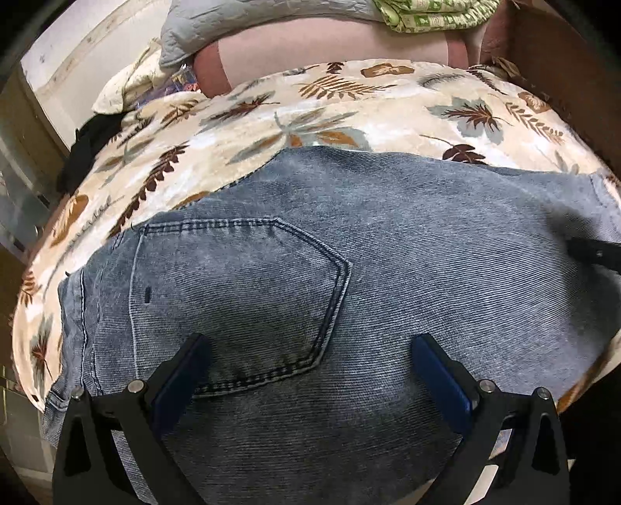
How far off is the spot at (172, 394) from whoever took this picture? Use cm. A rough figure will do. 7
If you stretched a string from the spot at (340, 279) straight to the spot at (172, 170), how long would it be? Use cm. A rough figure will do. 28
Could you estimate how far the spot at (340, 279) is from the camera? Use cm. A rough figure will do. 13
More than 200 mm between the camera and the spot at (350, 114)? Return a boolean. True
